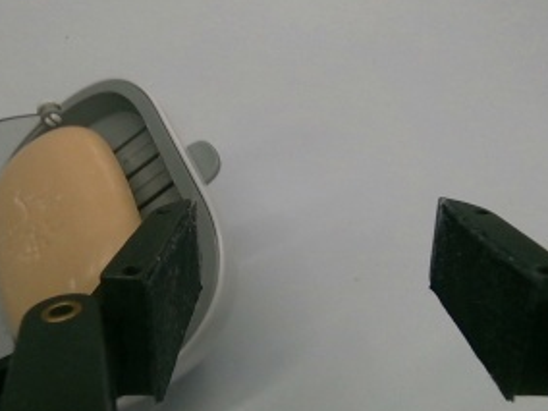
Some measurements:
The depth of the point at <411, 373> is 6.9 inches.
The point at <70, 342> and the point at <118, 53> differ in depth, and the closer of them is the point at <70, 342>.
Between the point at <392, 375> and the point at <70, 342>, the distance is 5.8 inches.
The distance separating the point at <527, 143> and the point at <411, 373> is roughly 6.5 inches.
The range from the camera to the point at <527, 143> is 10.0 inches.
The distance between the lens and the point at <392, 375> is 6.8 inches.
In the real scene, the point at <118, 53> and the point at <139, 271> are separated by 9.8 inches, point to point.
